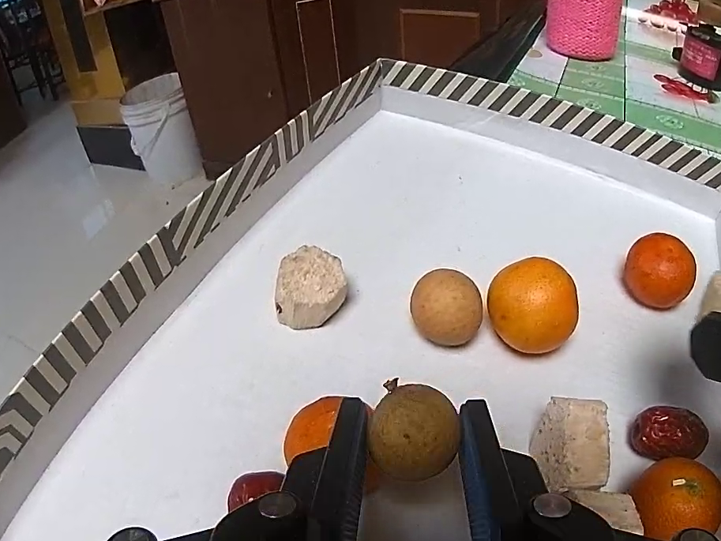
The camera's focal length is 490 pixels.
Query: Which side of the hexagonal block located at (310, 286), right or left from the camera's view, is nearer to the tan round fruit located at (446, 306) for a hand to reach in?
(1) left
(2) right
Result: 2
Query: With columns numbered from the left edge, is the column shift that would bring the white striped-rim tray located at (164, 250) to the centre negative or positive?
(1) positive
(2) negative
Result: 1
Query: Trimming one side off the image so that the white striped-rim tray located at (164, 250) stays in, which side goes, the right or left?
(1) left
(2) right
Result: 2
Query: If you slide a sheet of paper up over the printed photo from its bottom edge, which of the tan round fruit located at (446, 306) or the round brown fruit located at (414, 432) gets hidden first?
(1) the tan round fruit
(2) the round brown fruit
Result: 2
